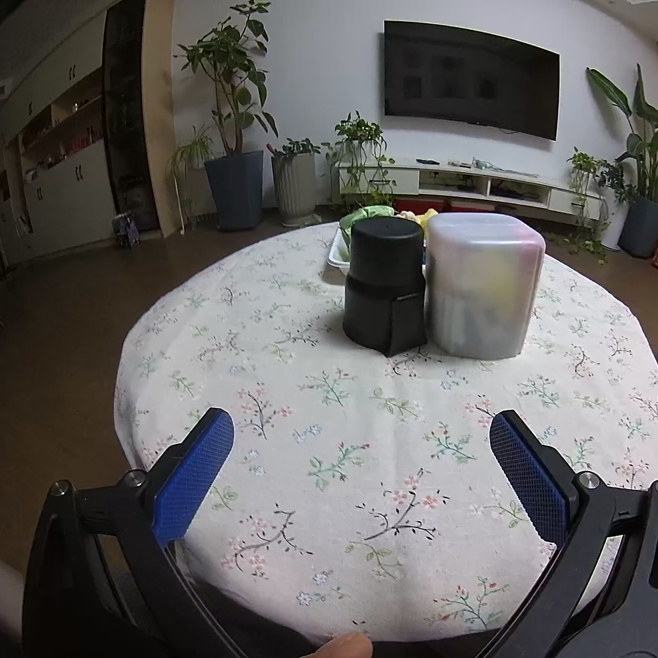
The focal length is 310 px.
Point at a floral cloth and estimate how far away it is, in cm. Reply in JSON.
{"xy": [363, 430], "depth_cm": 22.7}
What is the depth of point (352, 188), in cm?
180.0
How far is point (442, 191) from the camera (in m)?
1.933
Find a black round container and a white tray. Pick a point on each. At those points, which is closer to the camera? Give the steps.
Black round container: at (385, 286), depth ~ 27.3 cm
White tray: at (336, 253), depth ~ 43.6 cm
Compare the depths: 27.3 < 43.6
Closer: black round container
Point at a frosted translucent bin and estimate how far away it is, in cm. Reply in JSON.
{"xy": [484, 284], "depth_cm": 25.0}
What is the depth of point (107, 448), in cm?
65.9
